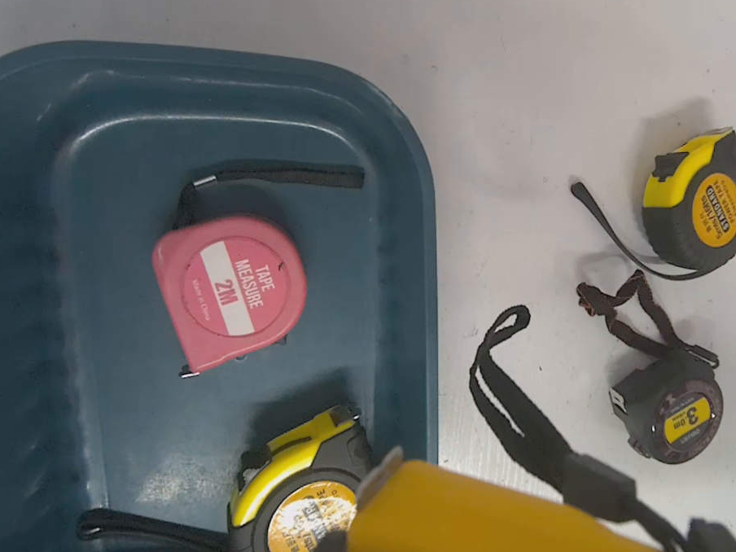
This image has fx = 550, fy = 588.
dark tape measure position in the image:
x=676, y=415
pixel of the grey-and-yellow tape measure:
x=694, y=199
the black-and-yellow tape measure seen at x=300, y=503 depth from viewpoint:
28.0 centimeters.
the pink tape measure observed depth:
27.7 centimeters.
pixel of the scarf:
Not in frame.
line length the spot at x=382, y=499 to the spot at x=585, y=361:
28.4 centimeters.
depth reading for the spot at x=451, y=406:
32.9 centimeters.
